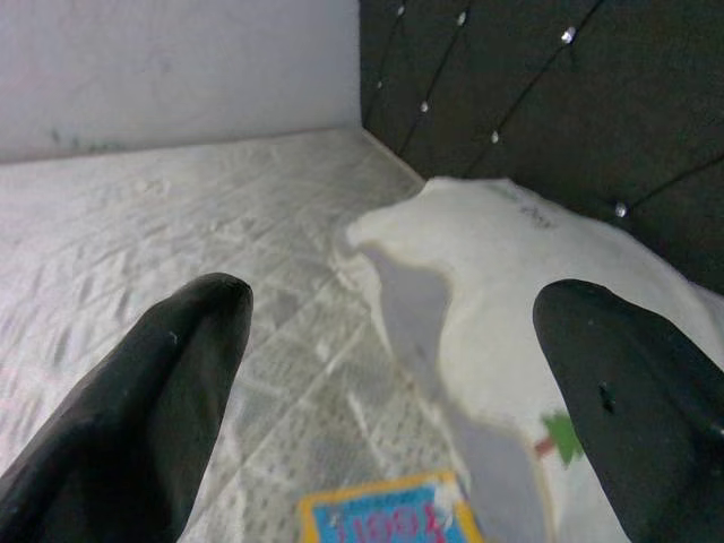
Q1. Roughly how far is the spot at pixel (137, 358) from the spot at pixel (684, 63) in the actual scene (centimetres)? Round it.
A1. 60

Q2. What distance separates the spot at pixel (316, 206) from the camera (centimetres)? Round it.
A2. 98

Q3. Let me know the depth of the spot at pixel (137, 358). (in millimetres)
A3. 66

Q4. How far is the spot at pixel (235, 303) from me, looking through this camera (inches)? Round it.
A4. 4

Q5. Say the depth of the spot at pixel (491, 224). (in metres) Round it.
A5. 0.55

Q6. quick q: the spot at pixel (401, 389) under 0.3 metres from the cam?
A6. No

